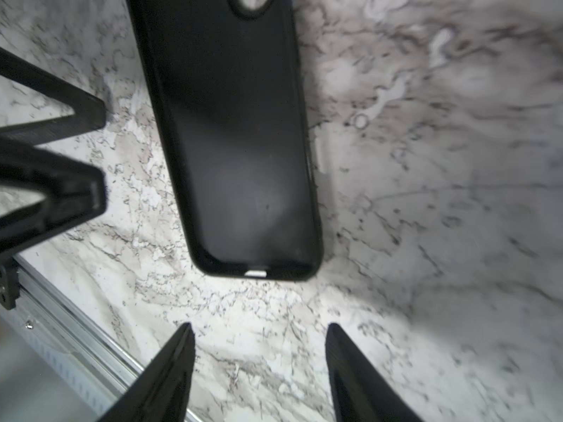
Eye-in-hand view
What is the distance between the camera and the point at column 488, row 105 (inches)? About 3.2 in.
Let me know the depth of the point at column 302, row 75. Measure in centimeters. About 9.4 cm.
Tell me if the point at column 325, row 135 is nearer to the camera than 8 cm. No.
